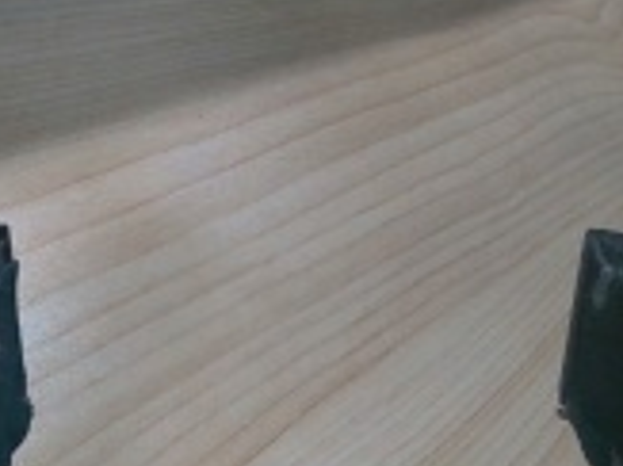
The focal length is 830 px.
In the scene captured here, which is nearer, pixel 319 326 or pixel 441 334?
pixel 319 326

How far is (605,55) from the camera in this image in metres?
0.381

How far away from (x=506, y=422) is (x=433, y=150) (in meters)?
0.091

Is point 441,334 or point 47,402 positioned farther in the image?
point 441,334

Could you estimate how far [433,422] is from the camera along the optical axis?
0.712 ft

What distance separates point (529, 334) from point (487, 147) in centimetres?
7.1

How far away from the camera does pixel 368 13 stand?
0.295 metres

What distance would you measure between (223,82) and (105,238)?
0.069 metres

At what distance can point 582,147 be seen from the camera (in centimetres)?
33.1

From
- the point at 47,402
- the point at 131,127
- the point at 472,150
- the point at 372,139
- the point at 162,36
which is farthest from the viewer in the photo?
the point at 472,150

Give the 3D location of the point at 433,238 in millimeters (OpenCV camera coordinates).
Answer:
(36, 2, 254)

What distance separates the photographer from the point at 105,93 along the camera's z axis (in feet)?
0.691

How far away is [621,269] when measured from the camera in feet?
0.323

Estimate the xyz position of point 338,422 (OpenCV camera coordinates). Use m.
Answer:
(0.006, 0.046, 0.200)

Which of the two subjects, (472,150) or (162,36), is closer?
(162,36)

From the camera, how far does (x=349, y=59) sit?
275 millimetres

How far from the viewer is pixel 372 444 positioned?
0.202 meters

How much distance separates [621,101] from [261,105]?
0.193m

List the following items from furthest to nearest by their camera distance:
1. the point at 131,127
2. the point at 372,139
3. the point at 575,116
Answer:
the point at 575,116 > the point at 372,139 > the point at 131,127

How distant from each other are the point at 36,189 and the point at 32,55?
3.9 centimetres

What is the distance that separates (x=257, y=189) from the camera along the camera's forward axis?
22.4cm

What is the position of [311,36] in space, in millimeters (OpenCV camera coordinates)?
(-1, -62, 270)

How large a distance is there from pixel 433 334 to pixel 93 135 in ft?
0.349
